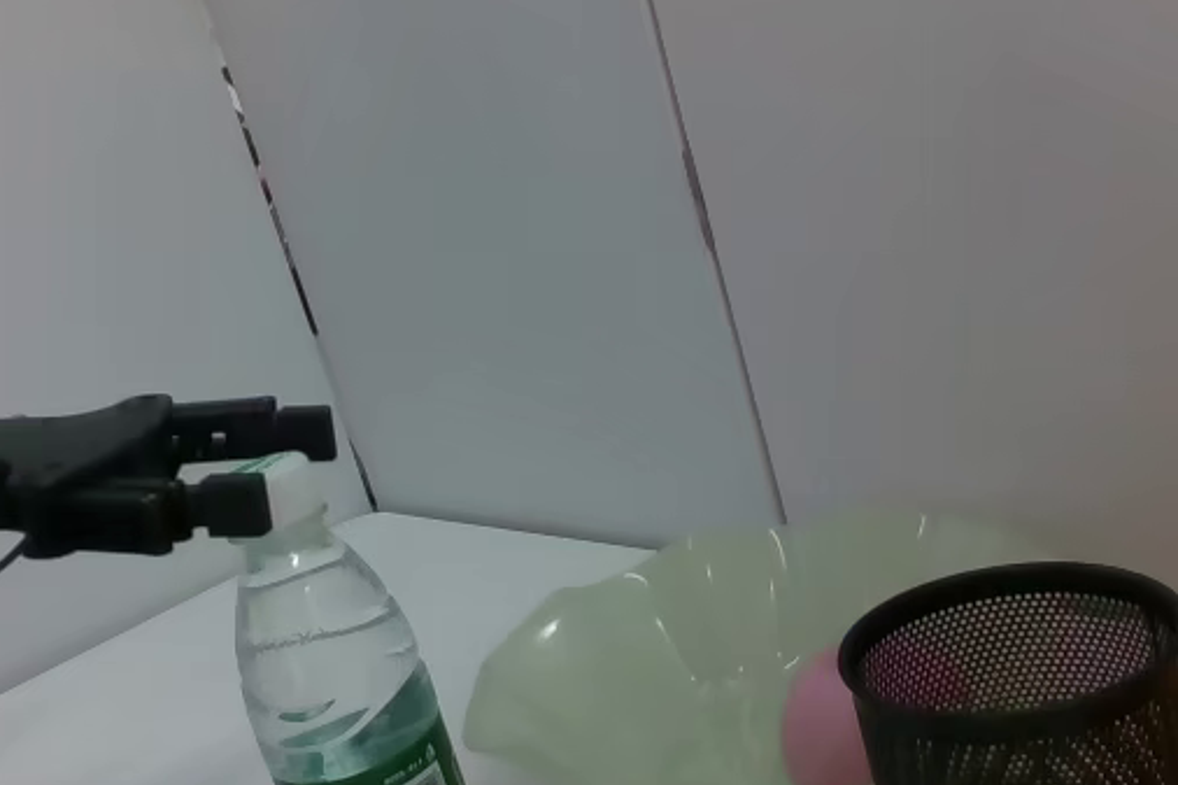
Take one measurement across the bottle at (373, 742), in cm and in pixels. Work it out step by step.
Actual size ≈ 5.8 cm
Edge pixels: (273, 780), (441, 717)
Size in pixels = √((441 - 273)² + (780 - 717)²) = 179 px
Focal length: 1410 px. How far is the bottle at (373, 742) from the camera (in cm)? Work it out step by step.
Depth = focal length × actual size / size in pixels = 1410 × 5.8 / 179 = 45.7 cm
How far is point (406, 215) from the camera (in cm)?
85.1
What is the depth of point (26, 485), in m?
0.433
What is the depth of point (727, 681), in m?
0.592
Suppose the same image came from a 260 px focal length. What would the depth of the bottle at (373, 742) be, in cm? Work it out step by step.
Depth = focal length × actual size / size in pixels = 260 × 5.8 / 179 = 8.4 cm
